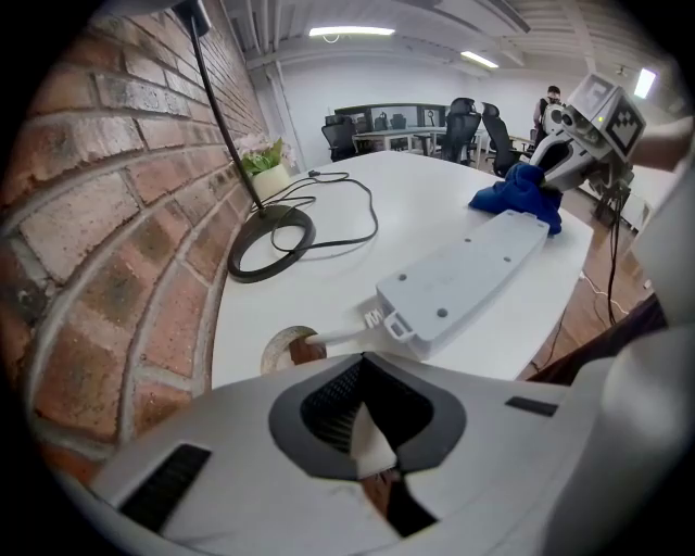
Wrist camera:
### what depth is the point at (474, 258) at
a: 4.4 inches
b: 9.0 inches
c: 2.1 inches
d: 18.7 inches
a: 4.4 inches

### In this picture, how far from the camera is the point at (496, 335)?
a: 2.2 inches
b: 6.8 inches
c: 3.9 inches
c: 3.9 inches

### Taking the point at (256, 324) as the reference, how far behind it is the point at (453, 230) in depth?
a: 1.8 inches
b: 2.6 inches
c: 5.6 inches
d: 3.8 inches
a: 1.8 inches

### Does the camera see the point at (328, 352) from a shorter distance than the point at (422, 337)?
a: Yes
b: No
b: No

